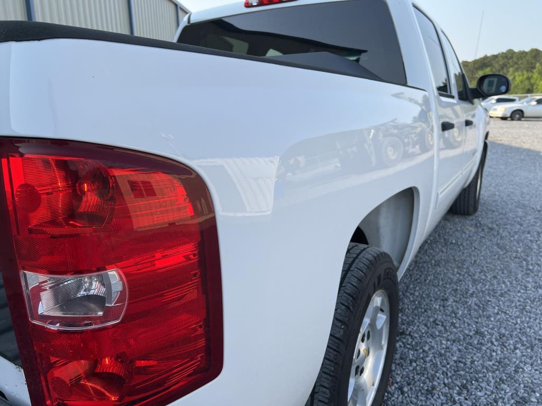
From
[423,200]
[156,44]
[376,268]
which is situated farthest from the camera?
[423,200]

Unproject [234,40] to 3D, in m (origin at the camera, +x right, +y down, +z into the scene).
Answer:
(-0.26, -1.16, 2.83)

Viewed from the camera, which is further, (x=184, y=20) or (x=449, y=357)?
(x=184, y=20)

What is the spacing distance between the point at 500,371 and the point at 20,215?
94.9 inches

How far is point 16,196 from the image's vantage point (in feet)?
2.25

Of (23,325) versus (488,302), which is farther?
(488,302)

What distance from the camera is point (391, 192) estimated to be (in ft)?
5.31

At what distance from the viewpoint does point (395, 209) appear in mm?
2113

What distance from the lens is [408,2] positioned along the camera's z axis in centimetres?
222

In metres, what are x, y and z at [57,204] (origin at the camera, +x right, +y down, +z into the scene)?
(-0.37, 0.00, 0.69)

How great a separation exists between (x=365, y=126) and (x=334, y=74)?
0.21 meters

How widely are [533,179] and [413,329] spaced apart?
621 cm

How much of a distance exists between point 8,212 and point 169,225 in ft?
0.91

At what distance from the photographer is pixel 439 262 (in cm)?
356

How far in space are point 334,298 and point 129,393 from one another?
67 centimetres

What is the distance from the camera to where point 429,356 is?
2.29 metres

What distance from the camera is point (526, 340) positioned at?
2436mm

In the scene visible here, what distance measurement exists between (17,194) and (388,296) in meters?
1.52

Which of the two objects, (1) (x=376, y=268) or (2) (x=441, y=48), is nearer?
(1) (x=376, y=268)

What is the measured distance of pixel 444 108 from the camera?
2.45 meters

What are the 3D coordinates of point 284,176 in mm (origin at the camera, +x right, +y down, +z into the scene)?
(33, -65, 960)

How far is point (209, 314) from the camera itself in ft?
2.75

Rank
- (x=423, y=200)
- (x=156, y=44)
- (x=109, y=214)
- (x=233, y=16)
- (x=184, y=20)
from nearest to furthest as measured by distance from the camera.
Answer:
1. (x=109, y=214)
2. (x=156, y=44)
3. (x=423, y=200)
4. (x=233, y=16)
5. (x=184, y=20)
